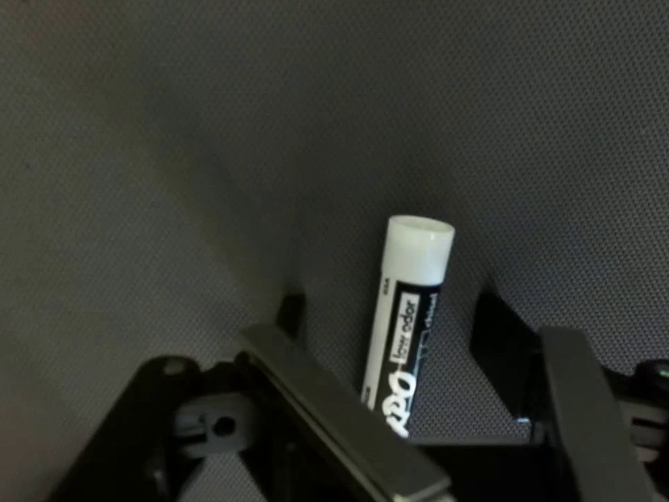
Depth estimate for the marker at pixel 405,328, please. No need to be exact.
About 15 cm
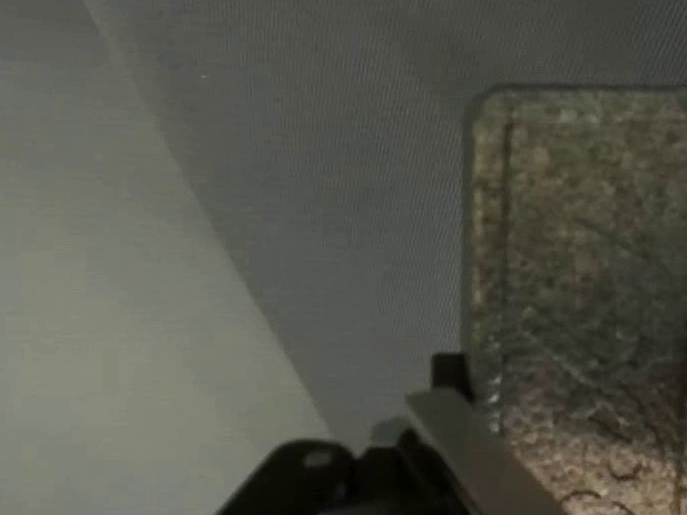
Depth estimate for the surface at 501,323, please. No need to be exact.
About 14 cm
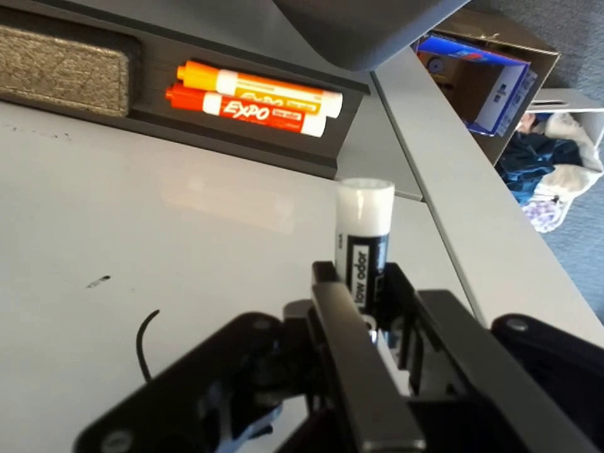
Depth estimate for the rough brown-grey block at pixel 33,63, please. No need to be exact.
About 30 cm
